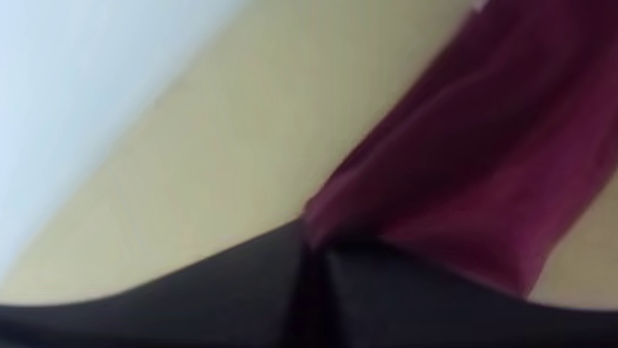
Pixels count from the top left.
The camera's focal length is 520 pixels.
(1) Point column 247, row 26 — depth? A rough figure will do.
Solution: It's about 19 in away.
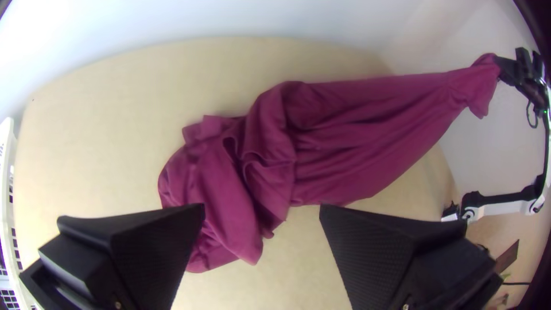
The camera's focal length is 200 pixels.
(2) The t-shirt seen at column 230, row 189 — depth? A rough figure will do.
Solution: It's about 8 in away.
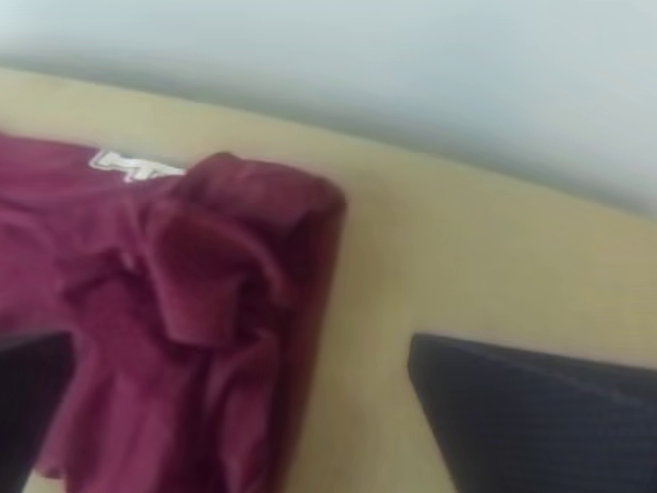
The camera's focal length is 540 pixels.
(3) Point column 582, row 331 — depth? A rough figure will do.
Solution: It's about 13 in away.
